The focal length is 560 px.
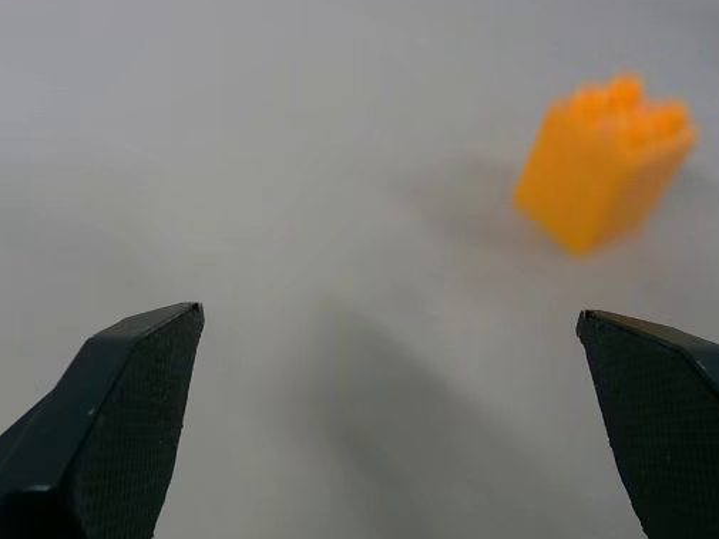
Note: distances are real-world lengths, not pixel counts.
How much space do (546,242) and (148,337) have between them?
0.421 feet

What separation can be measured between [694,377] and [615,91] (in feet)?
0.406

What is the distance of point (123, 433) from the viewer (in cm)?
6.6

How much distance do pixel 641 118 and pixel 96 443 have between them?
16.0 cm

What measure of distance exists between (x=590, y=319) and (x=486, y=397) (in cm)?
3.2

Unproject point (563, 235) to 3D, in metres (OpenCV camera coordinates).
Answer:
(0.061, -0.010, 0.171)

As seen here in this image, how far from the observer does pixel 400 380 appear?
0.128 m

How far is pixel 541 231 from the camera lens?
17.4cm

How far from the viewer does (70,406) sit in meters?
0.062

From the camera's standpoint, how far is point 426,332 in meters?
0.141

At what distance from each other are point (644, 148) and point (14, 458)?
157 millimetres

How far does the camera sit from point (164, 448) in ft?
0.261

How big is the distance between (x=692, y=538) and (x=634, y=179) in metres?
0.111

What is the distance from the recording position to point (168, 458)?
0.081 metres

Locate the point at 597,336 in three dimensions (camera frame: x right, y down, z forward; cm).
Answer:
(4.1, 1.2, 9.6)

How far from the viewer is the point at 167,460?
0.267 feet

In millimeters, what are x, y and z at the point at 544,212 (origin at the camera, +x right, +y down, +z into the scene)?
(57, -18, 175)

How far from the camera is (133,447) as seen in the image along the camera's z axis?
0.069 m
